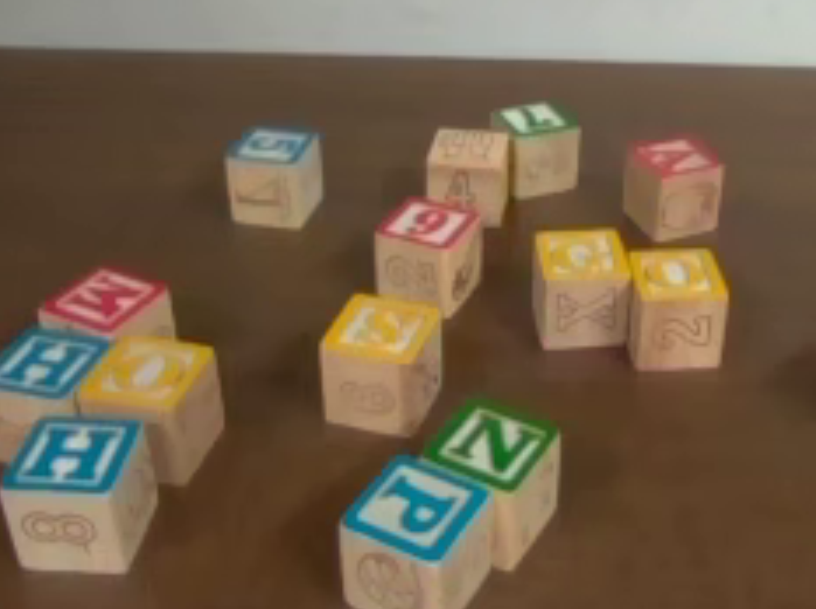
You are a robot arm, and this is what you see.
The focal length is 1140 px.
The blue-faced cube at (x=78, y=491) width? Give it in centimetres.
=> 3.9
What's the depth to the blue-faced cube at (x=78, y=491)? Give it in centimetres.
=> 29.1
